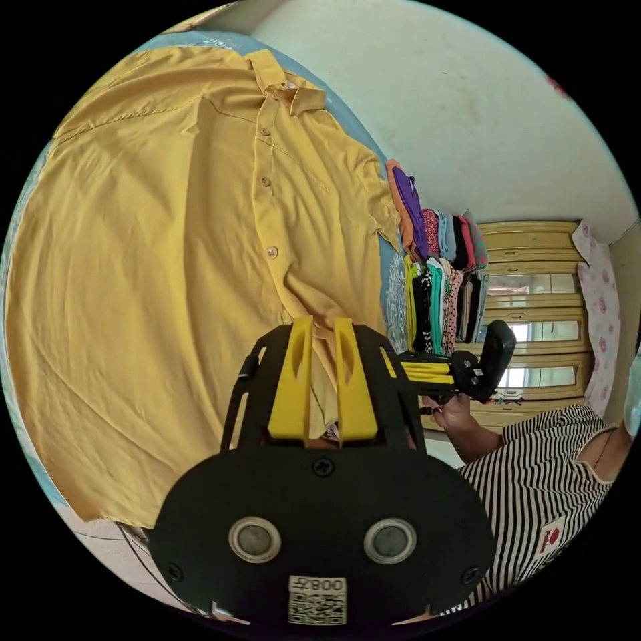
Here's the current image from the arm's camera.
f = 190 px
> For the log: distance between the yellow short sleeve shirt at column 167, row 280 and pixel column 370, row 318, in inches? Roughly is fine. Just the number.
13
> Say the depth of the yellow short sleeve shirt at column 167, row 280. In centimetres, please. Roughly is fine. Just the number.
12
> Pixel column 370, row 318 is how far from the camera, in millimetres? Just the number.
368
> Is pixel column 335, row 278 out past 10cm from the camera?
yes
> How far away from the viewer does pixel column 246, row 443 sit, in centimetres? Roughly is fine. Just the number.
6
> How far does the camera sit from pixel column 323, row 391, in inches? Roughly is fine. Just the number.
10
